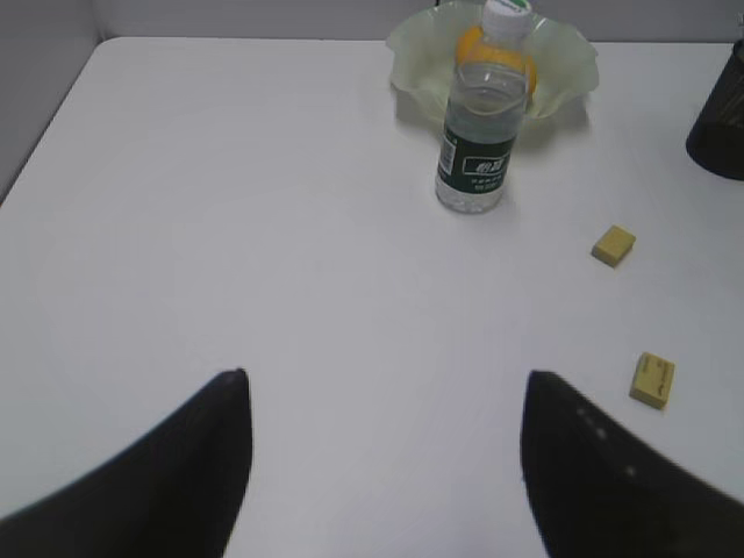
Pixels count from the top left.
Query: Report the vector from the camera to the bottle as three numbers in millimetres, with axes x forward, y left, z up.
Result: (423, -85, 113)
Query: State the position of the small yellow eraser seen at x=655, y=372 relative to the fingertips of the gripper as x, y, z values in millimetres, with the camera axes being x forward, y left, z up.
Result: (266, -187, -45)
